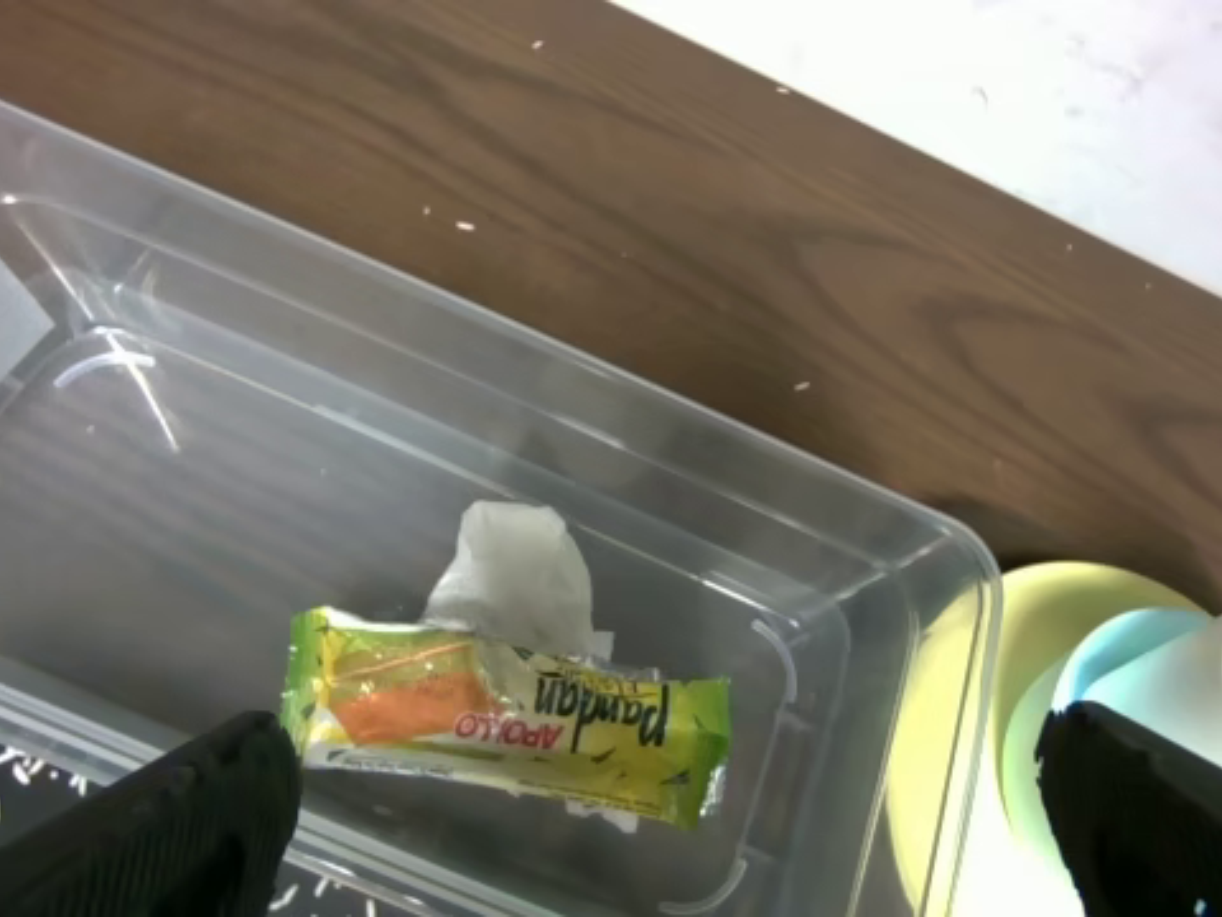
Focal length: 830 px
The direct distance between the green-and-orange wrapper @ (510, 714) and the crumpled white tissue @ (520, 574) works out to 4.5cm.
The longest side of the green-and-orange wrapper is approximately 13.1cm.
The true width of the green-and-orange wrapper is 3.9cm.
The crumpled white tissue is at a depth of 26.7cm.
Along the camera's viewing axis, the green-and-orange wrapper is 24.2cm out.
